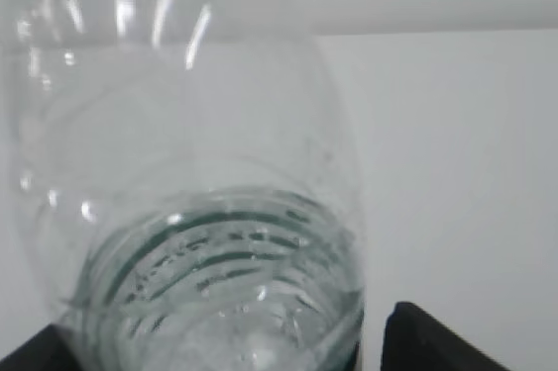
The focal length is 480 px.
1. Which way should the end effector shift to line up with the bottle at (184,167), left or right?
Left.
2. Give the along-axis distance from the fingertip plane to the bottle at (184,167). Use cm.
About 19.7 centimetres.
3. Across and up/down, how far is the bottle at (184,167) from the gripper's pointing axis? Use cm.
Left by 3.1 centimetres, down by 2.5 centimetres.
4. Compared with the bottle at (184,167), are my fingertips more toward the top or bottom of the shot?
Bottom.
